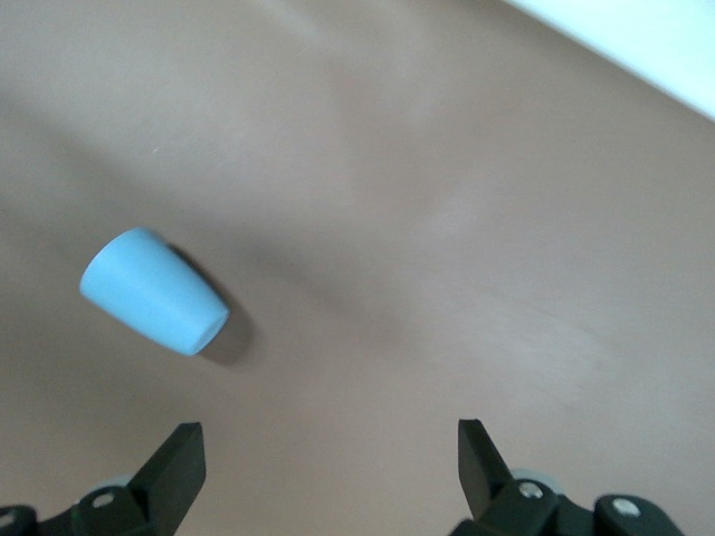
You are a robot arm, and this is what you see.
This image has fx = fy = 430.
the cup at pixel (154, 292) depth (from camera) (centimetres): 36.4
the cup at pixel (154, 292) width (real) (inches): 2.9
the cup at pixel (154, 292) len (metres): 0.118
